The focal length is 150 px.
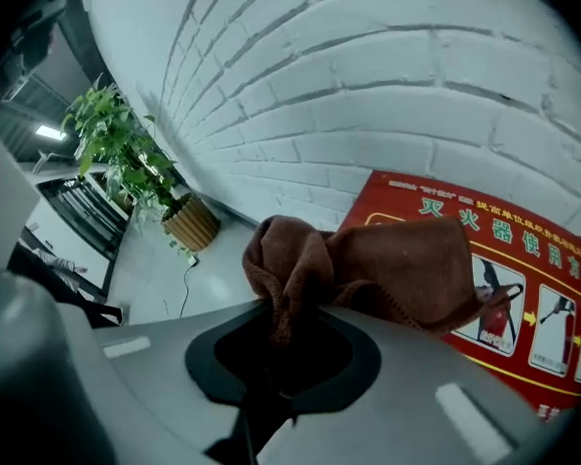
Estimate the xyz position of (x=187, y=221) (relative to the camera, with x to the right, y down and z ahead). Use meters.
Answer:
(-0.765, -0.076, 0.999)

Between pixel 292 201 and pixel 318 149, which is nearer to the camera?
pixel 318 149

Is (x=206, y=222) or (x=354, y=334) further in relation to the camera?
(x=206, y=222)

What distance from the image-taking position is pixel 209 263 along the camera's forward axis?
103.3cm

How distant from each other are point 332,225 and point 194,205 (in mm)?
1065

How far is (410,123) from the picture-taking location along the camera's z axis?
126 millimetres

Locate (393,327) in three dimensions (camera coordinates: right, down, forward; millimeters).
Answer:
(54, 50, 63)

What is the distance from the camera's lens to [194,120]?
43.6 cm

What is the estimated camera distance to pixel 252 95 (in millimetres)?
228

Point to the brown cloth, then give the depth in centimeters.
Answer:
[392,268], 10.3 centimeters

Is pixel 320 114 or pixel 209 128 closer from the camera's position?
pixel 320 114

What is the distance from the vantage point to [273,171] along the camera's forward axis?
39.7 cm

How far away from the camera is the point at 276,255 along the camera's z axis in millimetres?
109

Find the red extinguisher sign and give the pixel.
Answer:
[540, 289]

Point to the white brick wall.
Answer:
[371, 96]

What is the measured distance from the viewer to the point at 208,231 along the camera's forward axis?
114.6 cm

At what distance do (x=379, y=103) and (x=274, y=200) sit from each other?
0.435 m

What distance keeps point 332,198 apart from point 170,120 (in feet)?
3.106

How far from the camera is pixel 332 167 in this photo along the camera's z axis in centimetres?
26.4

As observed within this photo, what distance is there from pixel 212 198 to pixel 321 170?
1362mm
